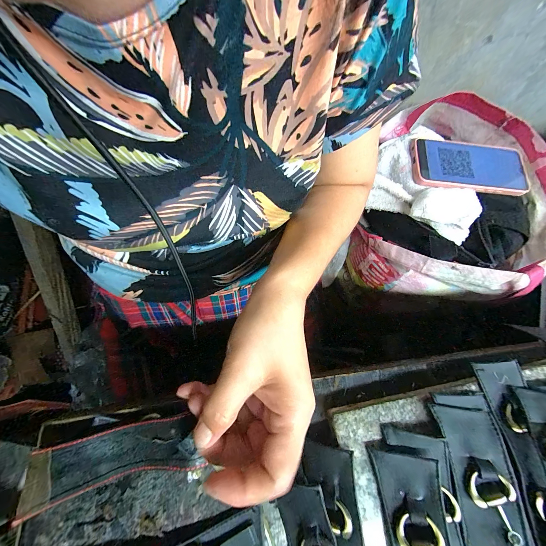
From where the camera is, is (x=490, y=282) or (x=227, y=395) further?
(x=490, y=282)

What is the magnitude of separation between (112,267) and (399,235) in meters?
0.373

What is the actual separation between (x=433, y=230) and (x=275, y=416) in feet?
1.034

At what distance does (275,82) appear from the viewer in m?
0.158

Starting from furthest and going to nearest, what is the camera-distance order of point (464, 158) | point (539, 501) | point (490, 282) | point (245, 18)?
point (464, 158) → point (490, 282) → point (539, 501) → point (245, 18)

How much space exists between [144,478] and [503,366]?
0.950 ft

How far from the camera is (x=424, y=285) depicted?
0.352 m

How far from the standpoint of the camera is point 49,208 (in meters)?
0.179

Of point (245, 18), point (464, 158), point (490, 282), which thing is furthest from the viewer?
point (464, 158)

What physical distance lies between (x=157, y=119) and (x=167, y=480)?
25.5cm

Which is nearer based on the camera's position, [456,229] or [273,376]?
[273,376]

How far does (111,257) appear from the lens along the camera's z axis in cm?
25.2

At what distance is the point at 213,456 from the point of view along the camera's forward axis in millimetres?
146

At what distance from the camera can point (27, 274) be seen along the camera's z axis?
65.7 cm

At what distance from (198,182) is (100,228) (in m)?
0.090

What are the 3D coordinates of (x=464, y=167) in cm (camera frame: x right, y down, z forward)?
(27.9, -15.4, 33.8)

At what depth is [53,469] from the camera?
15.6 centimetres

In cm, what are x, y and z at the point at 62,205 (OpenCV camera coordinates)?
(-16.0, -5.1, 17.6)

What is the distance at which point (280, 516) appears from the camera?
167mm

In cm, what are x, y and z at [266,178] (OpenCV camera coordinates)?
(-0.6, -8.2, 19.9)

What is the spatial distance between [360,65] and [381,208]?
0.217m

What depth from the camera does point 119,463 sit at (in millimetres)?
164

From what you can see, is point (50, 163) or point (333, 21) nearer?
point (333, 21)
